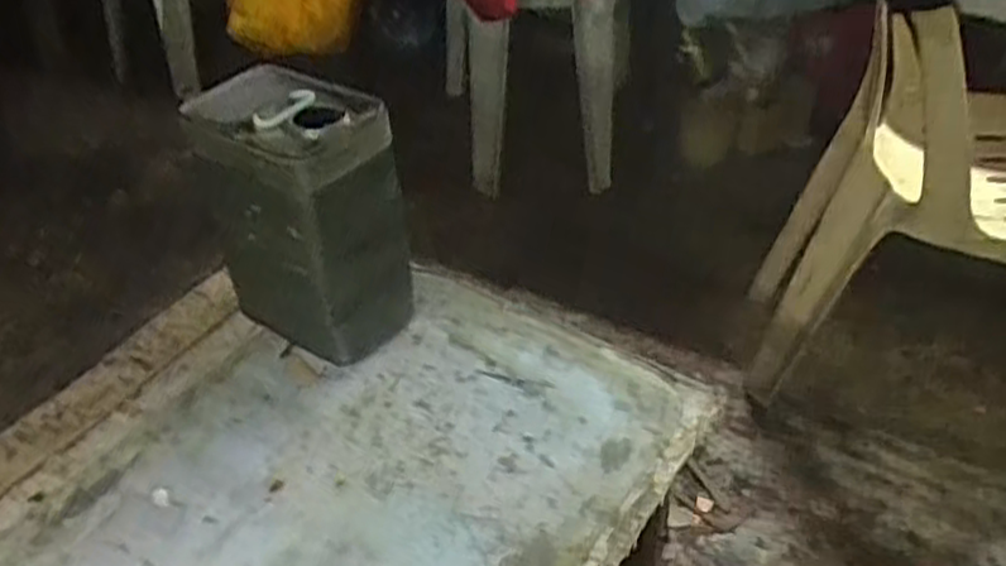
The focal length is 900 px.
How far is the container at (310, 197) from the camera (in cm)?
84.3
